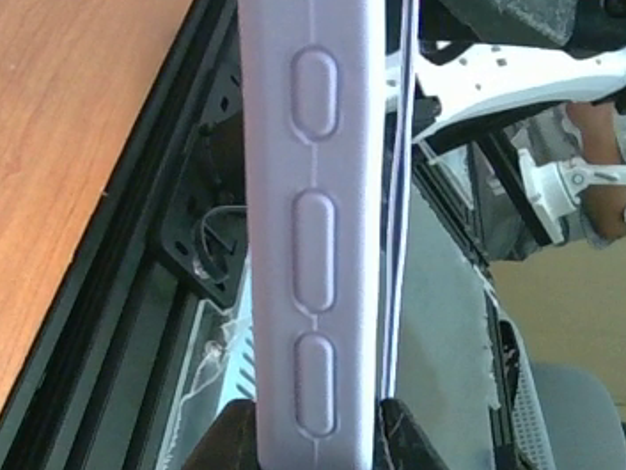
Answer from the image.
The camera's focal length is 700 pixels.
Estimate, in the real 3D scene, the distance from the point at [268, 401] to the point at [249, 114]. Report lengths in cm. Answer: 2.9 cm
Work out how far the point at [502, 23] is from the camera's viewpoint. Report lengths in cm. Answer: 13.6 cm
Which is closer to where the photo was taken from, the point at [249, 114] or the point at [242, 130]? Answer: the point at [249, 114]
